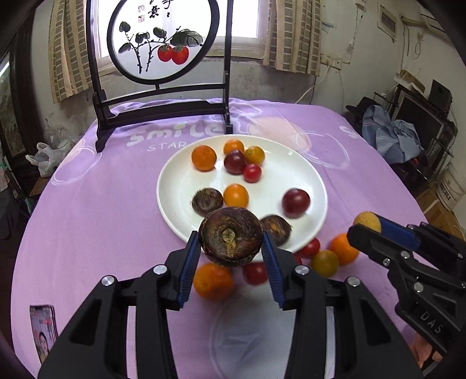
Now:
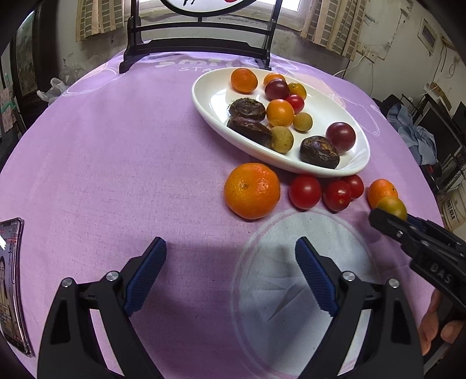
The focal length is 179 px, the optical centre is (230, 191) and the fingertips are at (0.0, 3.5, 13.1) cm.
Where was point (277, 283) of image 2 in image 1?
[241, 339]
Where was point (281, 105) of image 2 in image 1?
[235, 190]
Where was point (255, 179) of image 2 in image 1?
[211, 278]
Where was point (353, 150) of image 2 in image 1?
[309, 211]
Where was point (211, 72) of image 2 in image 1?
[172, 157]
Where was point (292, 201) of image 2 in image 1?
[248, 280]
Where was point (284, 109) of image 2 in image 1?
[238, 194]
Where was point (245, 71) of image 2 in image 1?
[202, 150]
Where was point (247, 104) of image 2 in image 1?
[205, 197]
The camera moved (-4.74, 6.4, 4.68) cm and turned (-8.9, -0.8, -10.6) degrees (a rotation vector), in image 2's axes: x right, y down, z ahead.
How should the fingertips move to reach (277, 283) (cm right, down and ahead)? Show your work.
In image 1: (241, 339)
Lens distortion: too large to triangulate
Estimated depth ≈ 11.7 cm
Right of the camera ≈ 3.5 cm
Down from the camera ≈ 6.8 cm
Offset = (right, down, depth) − fingertips = (3.5, 6.8, 11.7) − (0.0, 3.5, 13.1) = (3.5, 3.3, -1.4) cm
Between the fingers? no
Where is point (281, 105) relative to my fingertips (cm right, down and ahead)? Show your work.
In image 1: (235, 190)
Lens distortion: too large to triangulate
Estimated depth ≈ 18.4 cm
Right of the camera ≈ 6.0 cm
Down from the camera ≈ -10.0 cm
Offset = (right, down, depth) − fingertips = (6.0, -10.0, 18.4) − (0.0, 3.5, 13.1) = (6.0, -13.5, 5.3) cm
Between the fingers? no
